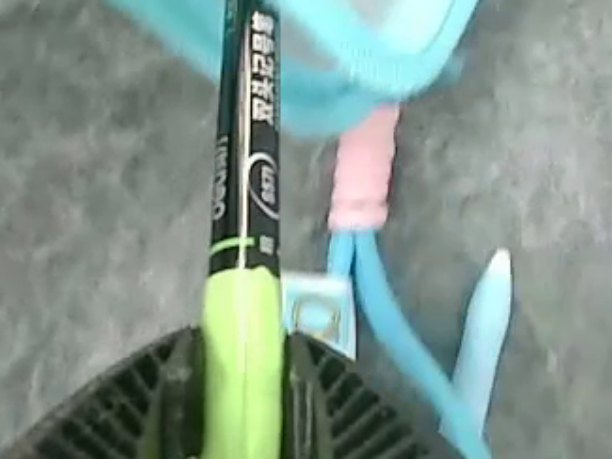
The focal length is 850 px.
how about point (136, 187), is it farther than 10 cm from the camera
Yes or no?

yes

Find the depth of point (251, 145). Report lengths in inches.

about 5.9 in

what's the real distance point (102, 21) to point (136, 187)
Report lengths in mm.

about 44 mm

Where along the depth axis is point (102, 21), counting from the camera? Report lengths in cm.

about 22.1 cm

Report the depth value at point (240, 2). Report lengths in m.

about 0.173 m

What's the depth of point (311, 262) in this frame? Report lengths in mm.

about 226 mm

